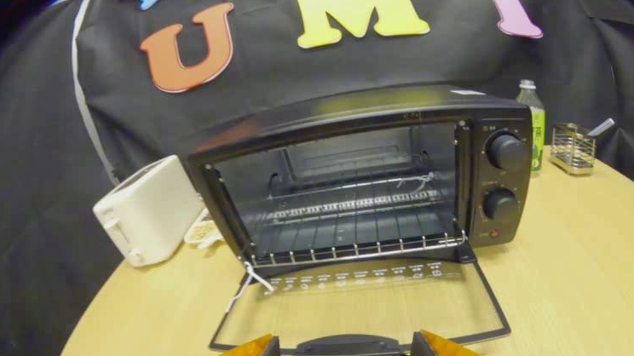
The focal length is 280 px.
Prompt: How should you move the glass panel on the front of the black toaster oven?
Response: Slowly and gently, without slamming

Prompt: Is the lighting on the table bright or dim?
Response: Bright

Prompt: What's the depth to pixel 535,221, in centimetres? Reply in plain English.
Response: The distance from the camera to pixel 535,221 is 28.1 cm.

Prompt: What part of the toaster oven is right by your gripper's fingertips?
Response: The door handle

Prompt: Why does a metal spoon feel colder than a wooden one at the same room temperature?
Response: Metal conducts heat away from your skin faster than wood does.

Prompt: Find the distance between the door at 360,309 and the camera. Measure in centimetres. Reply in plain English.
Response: The door at 360,309 lies at roughly 23.4 cm from the camera.

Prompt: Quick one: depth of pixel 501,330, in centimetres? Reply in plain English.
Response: The camera depth at pixel 501,330 is 14.9 cm.

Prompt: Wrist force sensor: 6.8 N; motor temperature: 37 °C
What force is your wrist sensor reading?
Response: My wrist sensor is reading 6.8 N.

